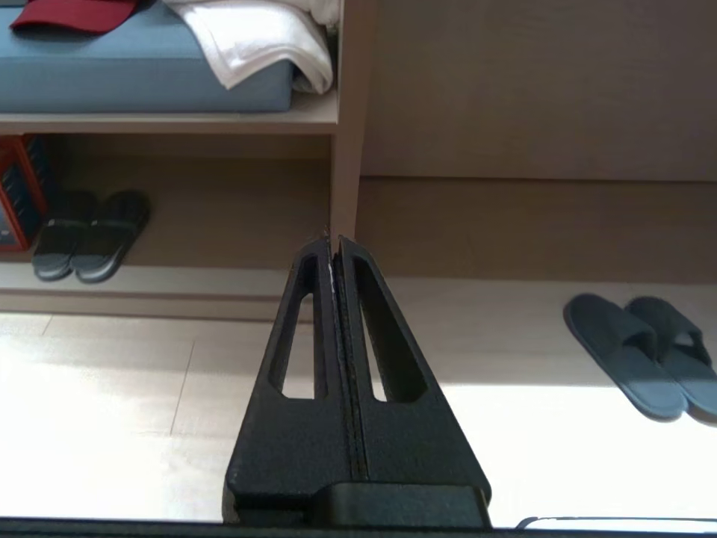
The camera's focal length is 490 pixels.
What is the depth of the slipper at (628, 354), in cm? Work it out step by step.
Actual size: about 10.9 cm
Edges: (607, 373), (654, 332)
Apparent size = sqrt((654 - 607)^2 + (373 - 332)^2) = 62 px
Depth = focal length * actual size / apparent size = 490 * 10.9 / 62 = 86.1 cm
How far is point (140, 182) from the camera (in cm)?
120.6
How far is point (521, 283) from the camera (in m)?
1.03
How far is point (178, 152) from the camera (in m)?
1.29
